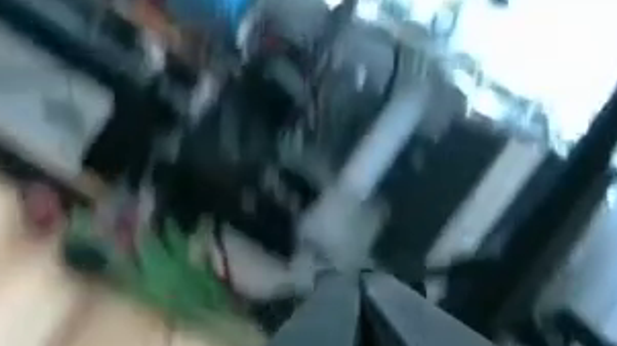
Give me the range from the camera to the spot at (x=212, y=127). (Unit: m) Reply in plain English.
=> The estimated depth of the spot at (x=212, y=127) from the camera is 0.620m.
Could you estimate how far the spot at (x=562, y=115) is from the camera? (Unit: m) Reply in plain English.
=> Relative to the camera, the spot at (x=562, y=115) sits at a depth of 4.820m.
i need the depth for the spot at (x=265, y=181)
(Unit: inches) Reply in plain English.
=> In this image, the depth of the spot at (x=265, y=181) is roughly 24.6in.
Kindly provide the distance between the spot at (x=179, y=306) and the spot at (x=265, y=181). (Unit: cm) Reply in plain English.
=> The segment joining the spot at (x=179, y=306) and the spot at (x=265, y=181) has a length of 17.3cm.
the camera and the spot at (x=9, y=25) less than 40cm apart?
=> No
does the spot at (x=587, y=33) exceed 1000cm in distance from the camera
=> No
